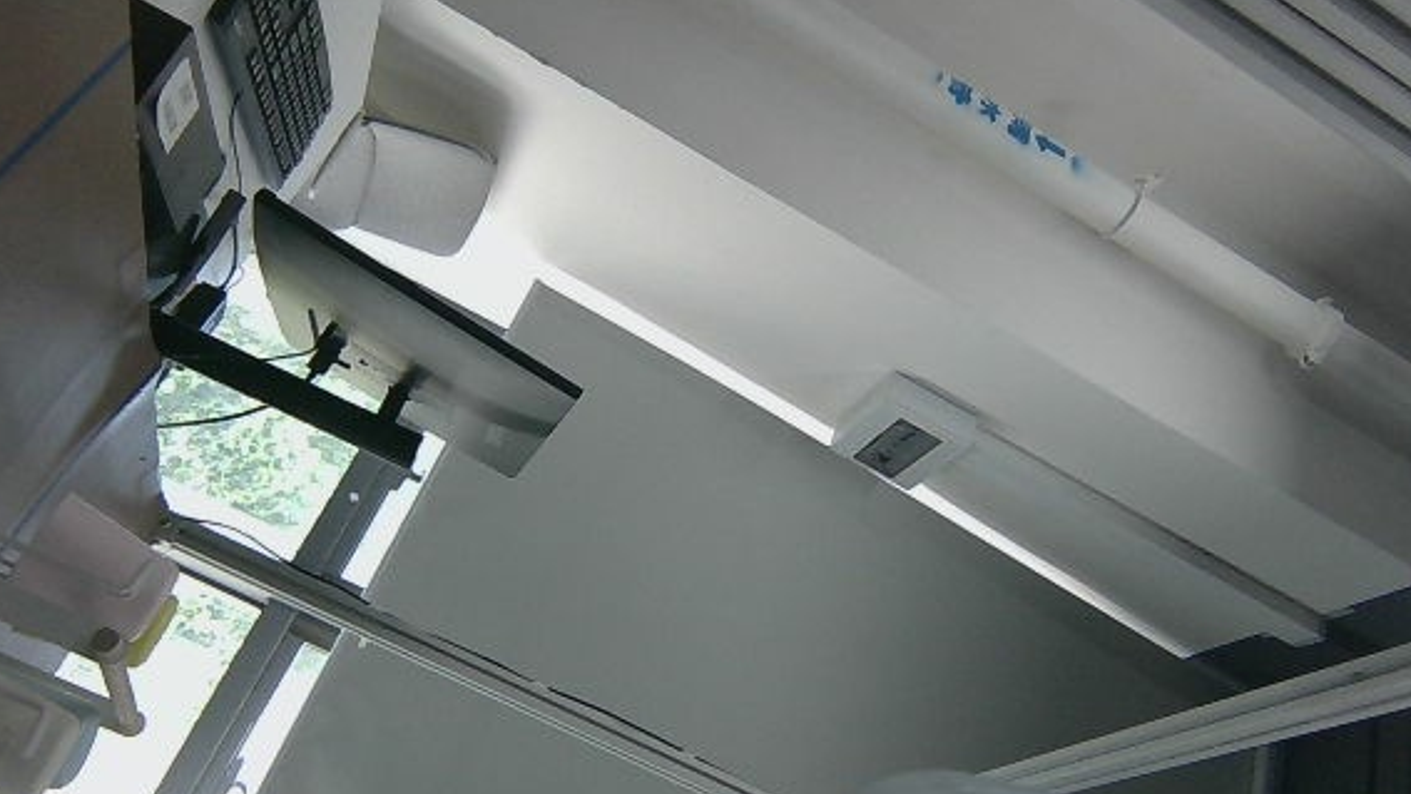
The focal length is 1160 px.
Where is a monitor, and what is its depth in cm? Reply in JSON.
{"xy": [421, 352], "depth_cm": 108.3}
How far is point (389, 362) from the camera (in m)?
1.171
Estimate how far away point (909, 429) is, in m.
2.704
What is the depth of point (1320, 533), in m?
2.661
